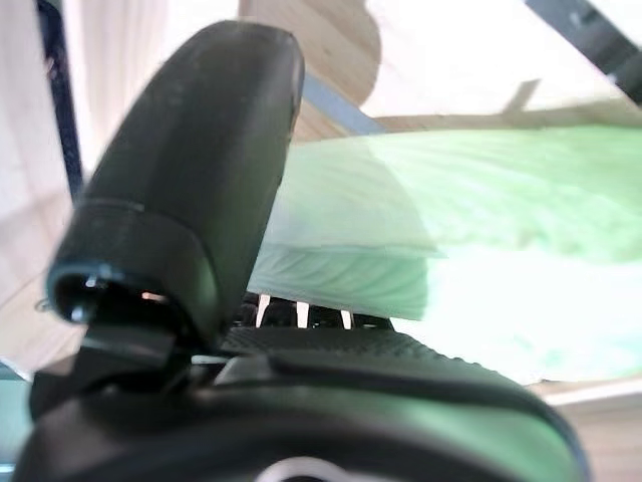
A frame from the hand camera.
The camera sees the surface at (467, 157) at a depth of 155 mm.
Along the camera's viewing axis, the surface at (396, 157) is 164 mm out.
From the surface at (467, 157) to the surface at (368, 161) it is 49 mm.
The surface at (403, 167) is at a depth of 163 mm.
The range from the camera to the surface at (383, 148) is 166 mm.
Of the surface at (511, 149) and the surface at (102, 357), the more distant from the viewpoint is the surface at (511, 149).
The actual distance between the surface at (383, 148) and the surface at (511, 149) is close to 61 mm.
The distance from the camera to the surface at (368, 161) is 167 mm.
